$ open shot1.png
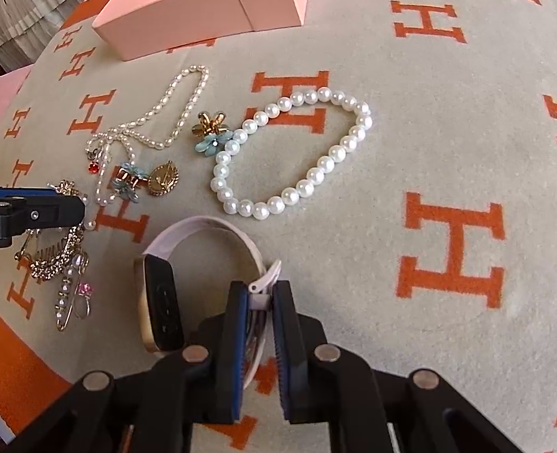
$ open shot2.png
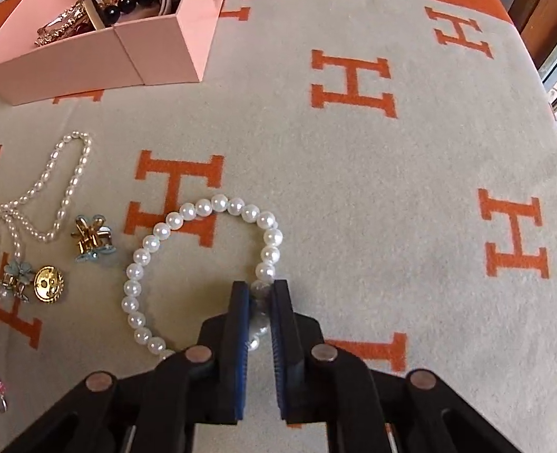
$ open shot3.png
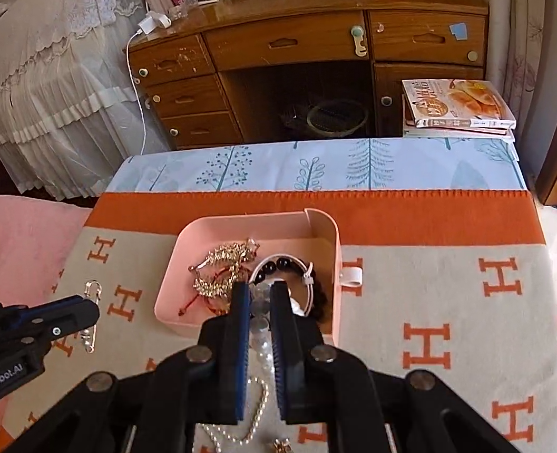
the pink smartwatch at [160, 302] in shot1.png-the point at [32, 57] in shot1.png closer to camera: The pink smartwatch at [160, 302] in shot1.png.
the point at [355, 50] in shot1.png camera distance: 17 cm.
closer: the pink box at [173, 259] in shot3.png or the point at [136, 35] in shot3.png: The pink box at [173, 259] in shot3.png.
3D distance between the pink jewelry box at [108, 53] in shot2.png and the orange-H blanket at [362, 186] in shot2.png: 15 cm.
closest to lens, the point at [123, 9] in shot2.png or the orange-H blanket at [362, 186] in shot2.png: The orange-H blanket at [362, 186] in shot2.png.
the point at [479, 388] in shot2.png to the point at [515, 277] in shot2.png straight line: 6 cm.
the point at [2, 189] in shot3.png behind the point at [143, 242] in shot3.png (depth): 173 cm.
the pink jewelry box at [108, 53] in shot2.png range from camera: 14 cm.
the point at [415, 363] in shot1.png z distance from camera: 11 cm.
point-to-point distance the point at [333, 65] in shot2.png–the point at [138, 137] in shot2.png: 12 cm.
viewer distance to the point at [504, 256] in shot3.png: 28 cm.
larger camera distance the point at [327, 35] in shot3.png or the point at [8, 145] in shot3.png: The point at [8, 145] in shot3.png.
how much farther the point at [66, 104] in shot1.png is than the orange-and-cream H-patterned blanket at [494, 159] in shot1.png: 12 cm.
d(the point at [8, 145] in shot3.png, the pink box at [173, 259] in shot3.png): 207 cm.
